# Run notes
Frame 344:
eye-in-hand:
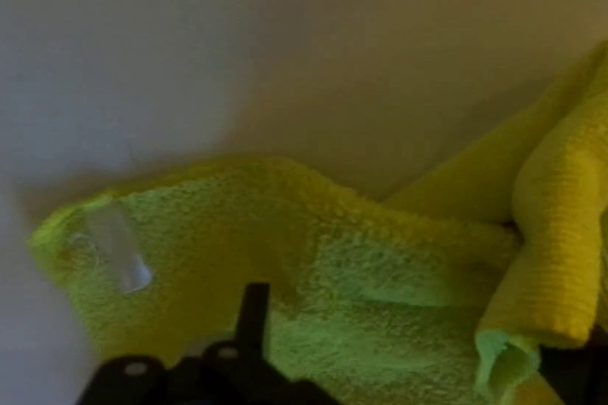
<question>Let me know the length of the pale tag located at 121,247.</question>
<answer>Roughly 3.9cm.</answer>
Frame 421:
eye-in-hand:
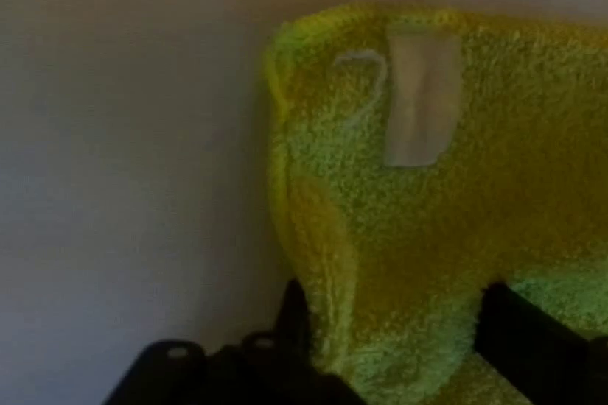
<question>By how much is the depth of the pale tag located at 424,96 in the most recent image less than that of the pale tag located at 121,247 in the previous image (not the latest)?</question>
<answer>7.1cm.</answer>
